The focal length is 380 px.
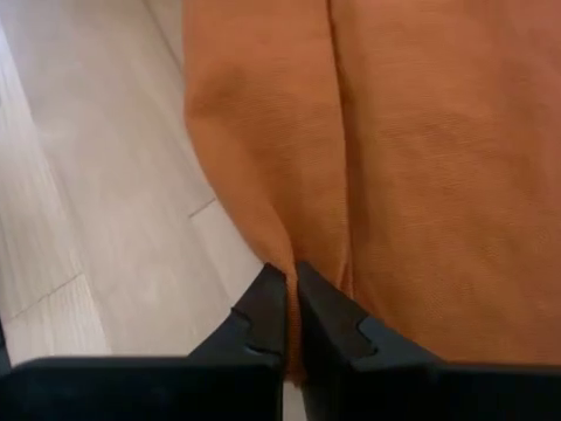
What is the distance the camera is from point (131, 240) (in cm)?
12.9

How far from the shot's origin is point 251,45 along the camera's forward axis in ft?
0.414

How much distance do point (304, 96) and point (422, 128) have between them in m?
0.036

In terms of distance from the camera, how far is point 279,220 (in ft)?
0.374

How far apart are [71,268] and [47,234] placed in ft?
0.064

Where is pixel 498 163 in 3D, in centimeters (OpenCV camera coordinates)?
(6.0, -1.3, 10.8)

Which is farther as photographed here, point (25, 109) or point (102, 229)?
point (25, 109)

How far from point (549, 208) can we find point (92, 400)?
112 millimetres

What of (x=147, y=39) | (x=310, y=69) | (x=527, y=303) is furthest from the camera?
(x=147, y=39)

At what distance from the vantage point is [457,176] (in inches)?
4.29

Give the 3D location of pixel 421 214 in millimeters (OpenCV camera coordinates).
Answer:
(39, 1, 108)

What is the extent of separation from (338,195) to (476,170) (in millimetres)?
38

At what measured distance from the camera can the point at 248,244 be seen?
0.382ft

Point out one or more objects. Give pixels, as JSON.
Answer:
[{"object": "folded band", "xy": [288, 253]}]

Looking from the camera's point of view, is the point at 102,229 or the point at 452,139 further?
the point at 102,229

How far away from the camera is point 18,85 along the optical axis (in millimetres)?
163

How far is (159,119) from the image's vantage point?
0.446 ft

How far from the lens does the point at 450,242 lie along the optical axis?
10.5 cm
